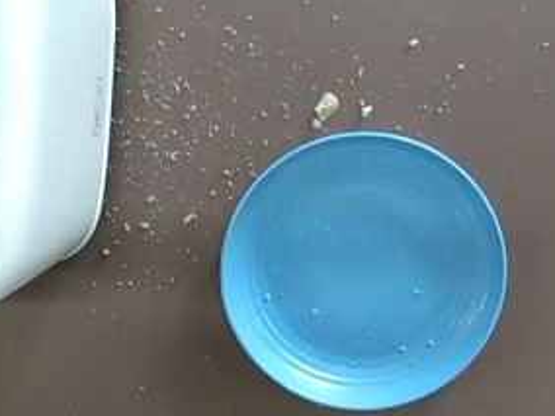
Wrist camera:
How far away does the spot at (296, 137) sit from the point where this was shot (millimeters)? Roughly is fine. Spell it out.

five hundred thirty-two millimetres

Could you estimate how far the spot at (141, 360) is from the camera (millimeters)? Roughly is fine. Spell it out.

five hundred sixty-seven millimetres

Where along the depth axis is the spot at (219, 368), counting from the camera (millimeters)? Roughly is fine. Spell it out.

five hundred sixty-six millimetres

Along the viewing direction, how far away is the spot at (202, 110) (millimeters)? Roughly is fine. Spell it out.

five hundred thirty-two millimetres

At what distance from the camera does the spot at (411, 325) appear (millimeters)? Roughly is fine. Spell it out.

five hundred forty-eight millimetres

